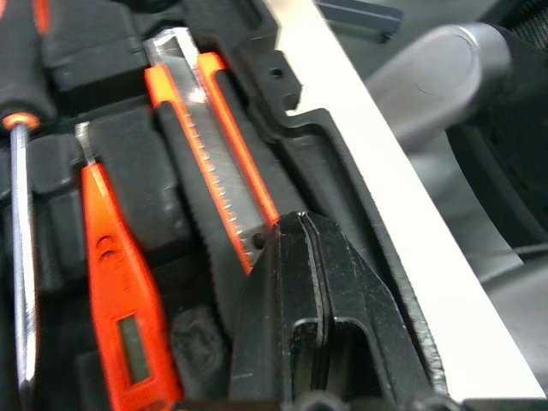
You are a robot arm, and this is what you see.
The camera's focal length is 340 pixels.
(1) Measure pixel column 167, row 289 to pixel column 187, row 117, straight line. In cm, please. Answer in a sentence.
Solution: In the real scene, pixel column 167, row 289 and pixel column 187, row 117 are separated by 5.6 centimeters, point to point.
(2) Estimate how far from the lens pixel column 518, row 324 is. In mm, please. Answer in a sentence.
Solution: Along the camera's viewing axis, pixel column 518, row 324 is 269 millimeters out.
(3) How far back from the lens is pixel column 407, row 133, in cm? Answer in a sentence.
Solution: The camera is separated from pixel column 407, row 133 by 32.6 centimeters.
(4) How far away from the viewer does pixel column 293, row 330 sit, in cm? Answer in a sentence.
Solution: In this image, the depth of pixel column 293, row 330 is roughly 5.6 centimeters.
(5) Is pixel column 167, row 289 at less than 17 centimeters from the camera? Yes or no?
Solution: Yes.
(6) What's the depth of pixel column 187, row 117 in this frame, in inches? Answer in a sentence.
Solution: The distance from the camera to pixel column 187, row 117 is 4.4 inches.
